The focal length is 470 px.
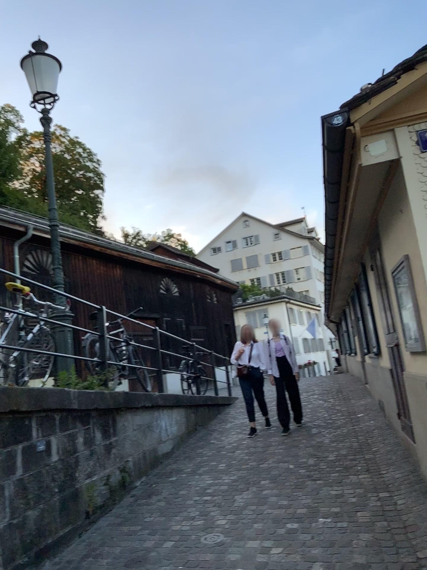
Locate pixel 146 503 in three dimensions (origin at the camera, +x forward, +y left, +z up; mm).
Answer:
(4645, 643, -2193)

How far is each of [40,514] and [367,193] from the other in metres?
3.61

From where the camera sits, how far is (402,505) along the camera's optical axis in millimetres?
3842

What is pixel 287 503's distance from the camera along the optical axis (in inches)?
165

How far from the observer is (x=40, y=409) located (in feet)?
12.4

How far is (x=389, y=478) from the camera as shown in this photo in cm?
446

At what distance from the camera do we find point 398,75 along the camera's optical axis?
10.1ft

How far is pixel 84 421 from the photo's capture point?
4492 millimetres

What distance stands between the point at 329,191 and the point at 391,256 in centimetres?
80

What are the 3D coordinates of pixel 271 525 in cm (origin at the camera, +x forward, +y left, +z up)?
(378, -47, -196)

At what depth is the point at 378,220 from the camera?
4289mm

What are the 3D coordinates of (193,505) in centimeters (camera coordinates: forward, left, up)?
(443, 18, -211)

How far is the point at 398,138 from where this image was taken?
3.31 m

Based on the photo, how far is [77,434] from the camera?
435 centimetres
